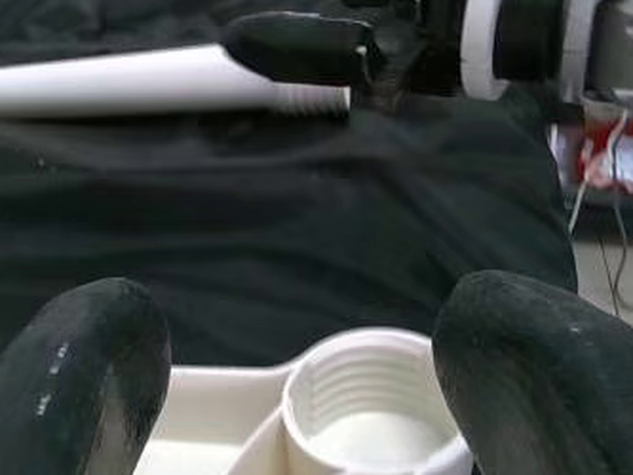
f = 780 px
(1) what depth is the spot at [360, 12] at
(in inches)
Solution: around 12.2 inches
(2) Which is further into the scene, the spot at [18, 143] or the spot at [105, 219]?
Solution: the spot at [18, 143]
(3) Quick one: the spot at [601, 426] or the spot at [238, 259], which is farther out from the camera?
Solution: the spot at [238, 259]
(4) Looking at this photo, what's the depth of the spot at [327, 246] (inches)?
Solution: around 12.3 inches
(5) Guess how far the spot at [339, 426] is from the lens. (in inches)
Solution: around 8.6 inches
